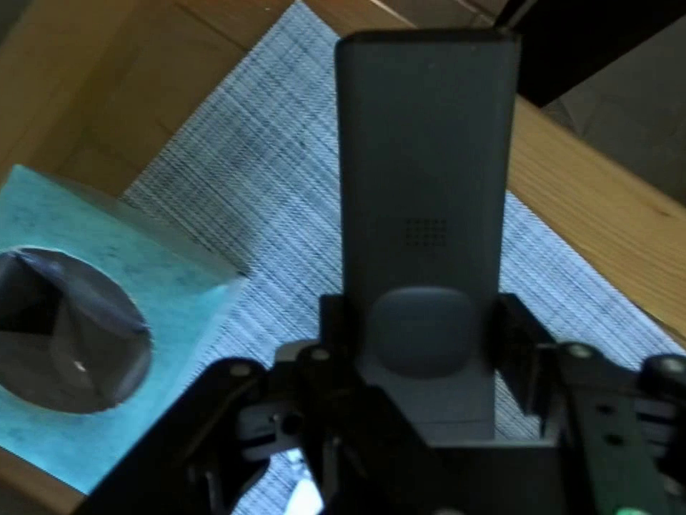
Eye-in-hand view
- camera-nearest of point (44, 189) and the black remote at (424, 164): The black remote at (424, 164).
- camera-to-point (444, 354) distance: 6.1 in.
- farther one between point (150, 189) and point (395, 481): Point (150, 189).
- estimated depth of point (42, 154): 14.0 in.
